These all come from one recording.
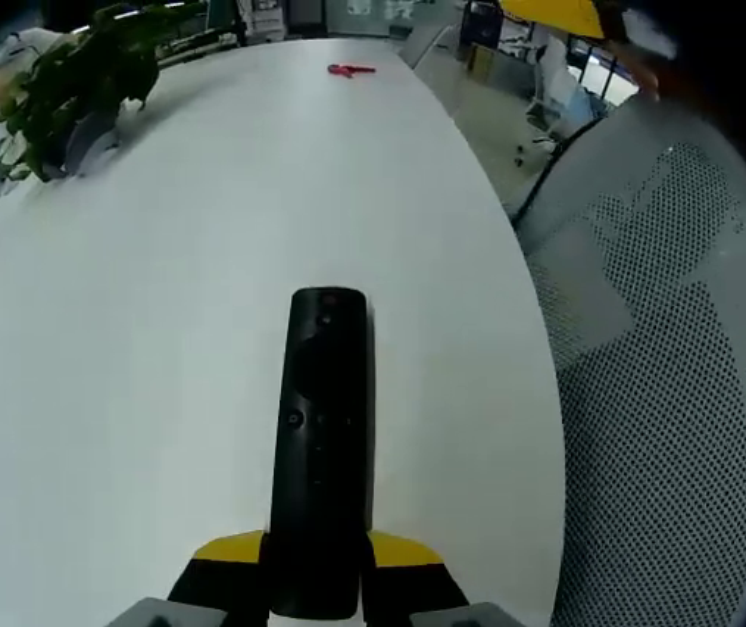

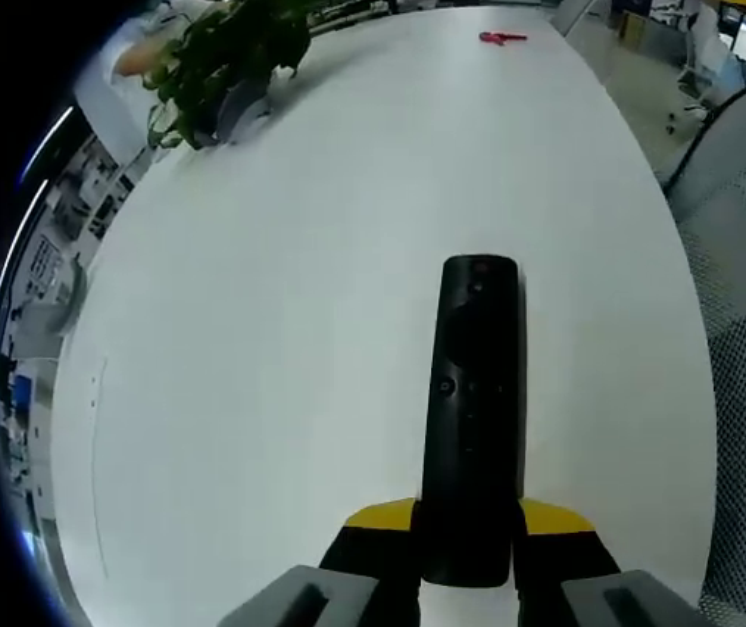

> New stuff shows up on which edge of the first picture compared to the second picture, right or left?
right
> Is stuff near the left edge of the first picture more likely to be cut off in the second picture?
no
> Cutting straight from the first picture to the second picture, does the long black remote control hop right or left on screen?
right
